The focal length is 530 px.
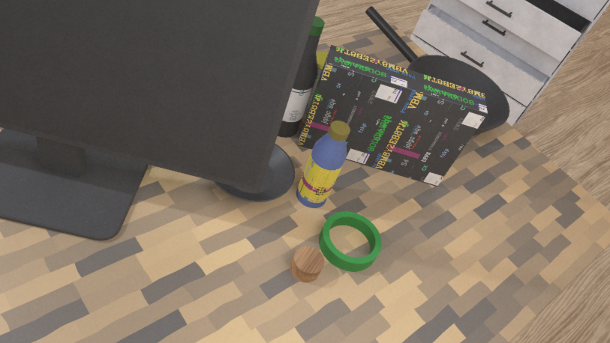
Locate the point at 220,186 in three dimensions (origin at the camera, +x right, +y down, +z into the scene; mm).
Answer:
(-132, 24, 820)

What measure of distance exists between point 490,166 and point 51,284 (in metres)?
0.81

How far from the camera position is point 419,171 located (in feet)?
3.14

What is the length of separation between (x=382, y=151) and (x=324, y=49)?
35.6 centimetres

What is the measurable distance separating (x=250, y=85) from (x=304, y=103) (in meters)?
0.31

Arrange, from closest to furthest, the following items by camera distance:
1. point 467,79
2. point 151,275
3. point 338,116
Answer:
point 151,275, point 338,116, point 467,79

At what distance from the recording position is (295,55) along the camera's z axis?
1.867ft

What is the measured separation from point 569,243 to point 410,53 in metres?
0.52

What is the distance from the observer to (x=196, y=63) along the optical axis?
591mm

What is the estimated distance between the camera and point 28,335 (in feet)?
2.07

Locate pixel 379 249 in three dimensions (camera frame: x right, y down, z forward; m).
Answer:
(0.116, 0.122, 0.817)

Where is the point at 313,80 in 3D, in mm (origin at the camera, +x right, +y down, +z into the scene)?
(14, -152, 875)

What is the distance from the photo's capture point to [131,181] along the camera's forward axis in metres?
0.80

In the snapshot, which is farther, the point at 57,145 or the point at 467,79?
the point at 467,79

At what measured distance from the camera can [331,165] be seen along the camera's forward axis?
0.79 meters

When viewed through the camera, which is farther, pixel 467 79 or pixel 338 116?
pixel 467 79

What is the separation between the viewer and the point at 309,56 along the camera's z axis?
0.84 meters

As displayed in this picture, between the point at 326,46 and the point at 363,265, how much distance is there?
58.1 cm

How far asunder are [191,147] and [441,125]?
420 mm

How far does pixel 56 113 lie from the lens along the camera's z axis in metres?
0.67

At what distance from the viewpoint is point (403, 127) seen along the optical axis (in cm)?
88.8

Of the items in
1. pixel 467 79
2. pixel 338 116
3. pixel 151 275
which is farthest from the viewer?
pixel 467 79
